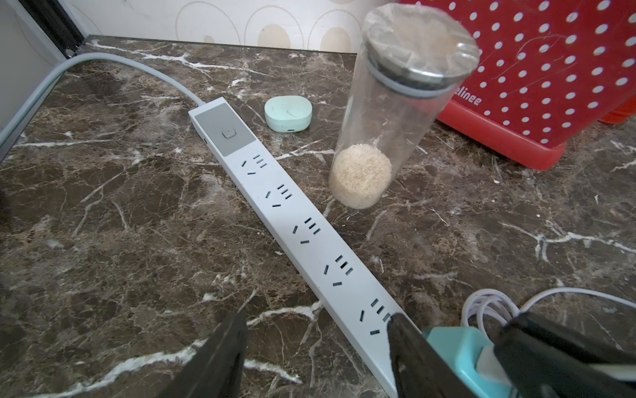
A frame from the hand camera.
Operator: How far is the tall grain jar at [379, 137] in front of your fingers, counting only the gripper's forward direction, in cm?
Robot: Still 10 cm.
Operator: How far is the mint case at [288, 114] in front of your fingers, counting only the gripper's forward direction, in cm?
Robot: Still 22 cm.
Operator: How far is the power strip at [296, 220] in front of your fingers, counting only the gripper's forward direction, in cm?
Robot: Still 11 cm.
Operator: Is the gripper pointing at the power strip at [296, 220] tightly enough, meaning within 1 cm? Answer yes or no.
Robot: no
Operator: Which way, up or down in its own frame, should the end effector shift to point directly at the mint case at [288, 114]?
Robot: It's up in the gripper's frame.
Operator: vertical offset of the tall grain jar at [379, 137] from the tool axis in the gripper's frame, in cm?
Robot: It's 5 cm up.
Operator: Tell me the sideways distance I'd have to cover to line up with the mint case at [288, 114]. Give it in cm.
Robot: Approximately 3 cm left.
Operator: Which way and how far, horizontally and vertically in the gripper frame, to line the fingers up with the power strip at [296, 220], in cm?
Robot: It's 2 cm left and 2 cm down.
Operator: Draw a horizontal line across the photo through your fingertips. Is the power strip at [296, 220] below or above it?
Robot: In the photo, the power strip at [296, 220] is above the fingertips.
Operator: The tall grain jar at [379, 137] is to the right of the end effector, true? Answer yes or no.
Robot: yes
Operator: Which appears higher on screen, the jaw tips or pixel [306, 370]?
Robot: The jaw tips are higher in the picture.
